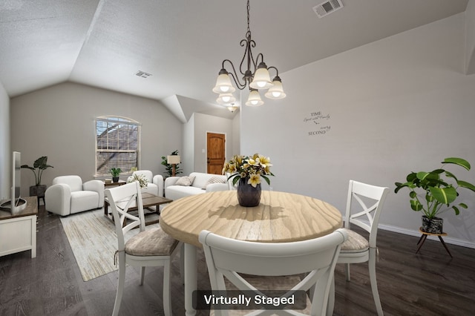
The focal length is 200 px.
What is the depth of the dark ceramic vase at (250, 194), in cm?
149.1
